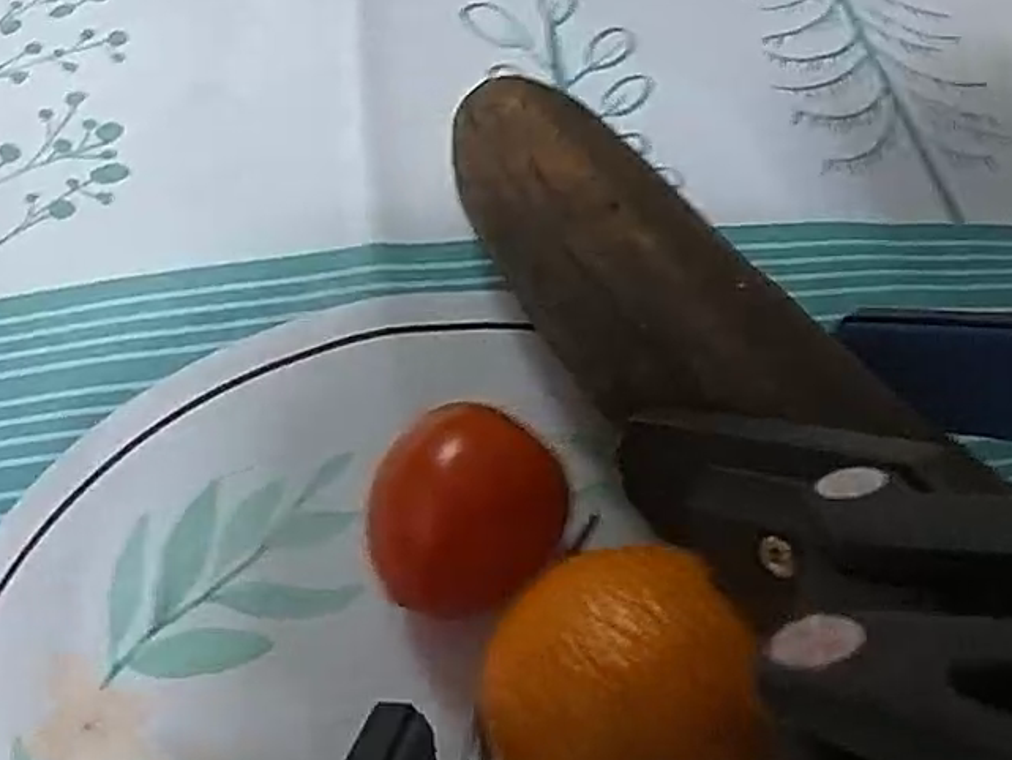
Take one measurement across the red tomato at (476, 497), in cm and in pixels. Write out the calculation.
True size ≈ 3.0 cm
Edges: (381, 587), (540, 437)
Size in the image = √((540 - 381)² + (587 - 437)²) = 219 px
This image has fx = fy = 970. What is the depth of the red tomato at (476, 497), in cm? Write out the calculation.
Depth = focal length · true size / size in the image = 970 · 3.0 / 219 = 13.3 cm
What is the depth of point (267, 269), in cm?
15.9
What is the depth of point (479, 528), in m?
0.13
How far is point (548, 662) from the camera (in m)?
0.11
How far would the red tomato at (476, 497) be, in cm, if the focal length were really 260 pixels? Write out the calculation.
Depth = focal length · true size / size in the image = 260 · 3.0 / 219 = 3.6 cm
